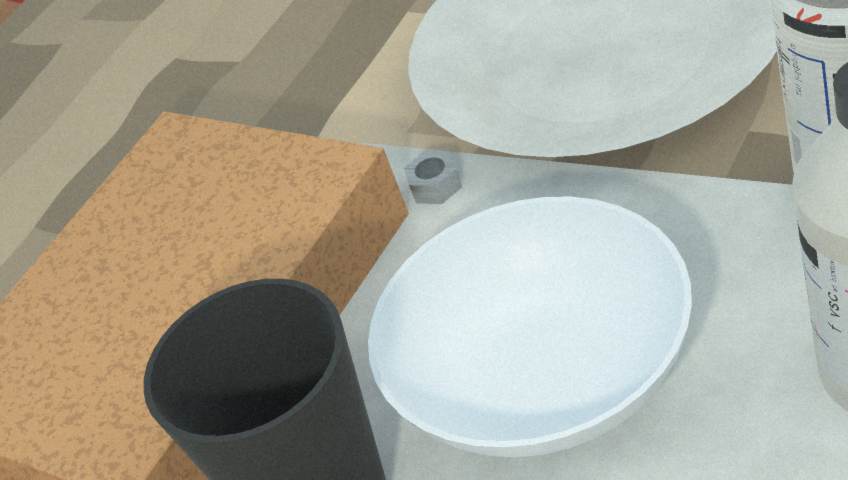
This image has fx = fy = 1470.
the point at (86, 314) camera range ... 70 cm
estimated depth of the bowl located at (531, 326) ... 68 cm
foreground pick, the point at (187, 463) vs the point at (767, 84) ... the point at (187, 463)
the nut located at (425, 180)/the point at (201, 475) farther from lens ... the nut located at (425, 180)
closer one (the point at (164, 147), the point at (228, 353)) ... the point at (228, 353)
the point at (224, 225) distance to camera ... 72 cm
